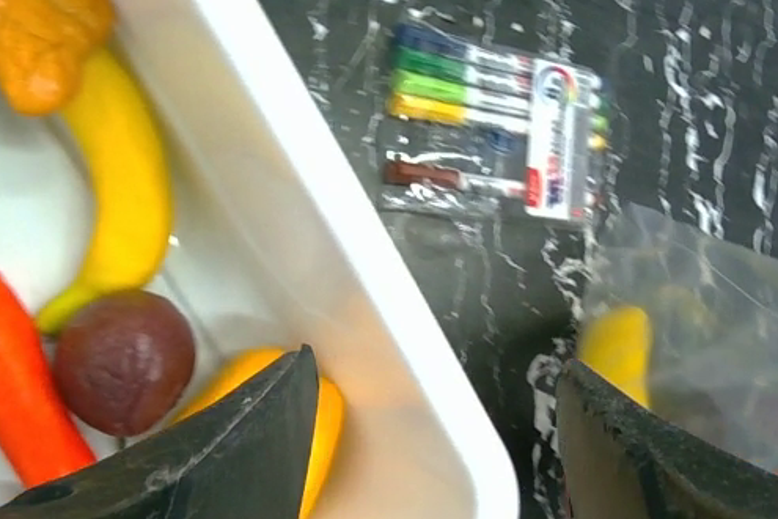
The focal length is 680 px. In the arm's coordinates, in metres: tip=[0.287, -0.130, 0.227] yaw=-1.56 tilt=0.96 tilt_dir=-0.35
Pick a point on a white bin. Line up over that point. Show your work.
White bin: at (285, 274)
Where the gripper would land: (257, 326)
Offset right in the picture ≈ 0.002 m
Offset up in the picture ≈ 0.024 m
Picture right, in the arm's axes = (cos(yaw), sin(yaw)) = (cos(-1.56), sin(-1.56)) = (0.011, -1.000)
Picture up, in the arm's axes = (-sin(yaw), cos(yaw)) = (1.000, 0.011)
Move = offset right · picture right + offset up · picture up = 0.002 · (0.011, -1.000) + 0.024 · (1.000, 0.011) = (0.024, -0.002) m
Target = tip + move = (0.287, -0.130) + (0.024, -0.002) = (0.311, -0.132) m
Distance to move = √(0.024² + (-0.002)²) = 0.024 m
Lined up to begin with (within 0.02 m)? 0.024 ≥ 0.02, so no
